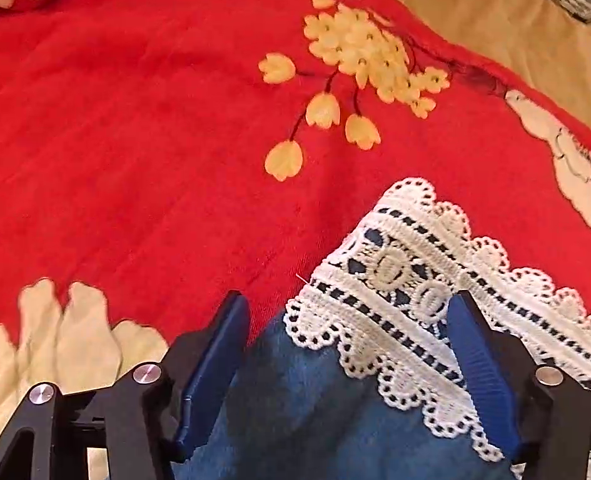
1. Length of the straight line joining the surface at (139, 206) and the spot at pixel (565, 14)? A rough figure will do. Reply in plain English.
The distance separating the surface at (139, 206) and the spot at pixel (565, 14) is roughly 40 centimeters.
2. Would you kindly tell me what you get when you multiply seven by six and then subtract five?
Seven times six is 42, and subtracting five gives 37.
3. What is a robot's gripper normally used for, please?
It is normally used for grasping, holding and moving objects.
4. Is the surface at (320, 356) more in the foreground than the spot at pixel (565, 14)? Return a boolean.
True
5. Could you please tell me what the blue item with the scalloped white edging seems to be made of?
It seems to be made of woven fabric, possibly cotton or denim.
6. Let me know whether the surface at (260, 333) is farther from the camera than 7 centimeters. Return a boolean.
True
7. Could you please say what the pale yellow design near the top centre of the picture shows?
A cluster of flowers
